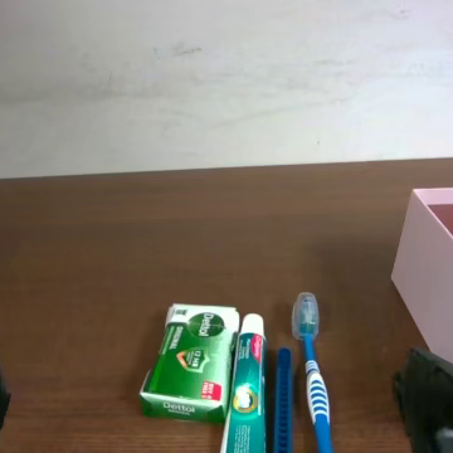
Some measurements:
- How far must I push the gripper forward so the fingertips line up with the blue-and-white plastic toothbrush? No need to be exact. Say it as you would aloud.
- One hundred ninety-three millimetres.
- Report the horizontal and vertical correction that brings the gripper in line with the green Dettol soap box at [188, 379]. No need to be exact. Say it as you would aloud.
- Ten millimetres to the left, then one hundred thirty-four millimetres down.
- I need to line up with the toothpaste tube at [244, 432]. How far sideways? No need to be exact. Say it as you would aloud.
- Twenty-five millimetres to the right.
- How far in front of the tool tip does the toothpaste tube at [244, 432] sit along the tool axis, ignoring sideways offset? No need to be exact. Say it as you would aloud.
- Ninety-seven millimetres.
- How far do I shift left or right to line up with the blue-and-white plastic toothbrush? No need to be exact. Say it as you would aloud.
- Eighty-one millimetres to the right.
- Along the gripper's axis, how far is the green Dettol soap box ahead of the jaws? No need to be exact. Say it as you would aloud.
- One hundred twenty-five millimetres.
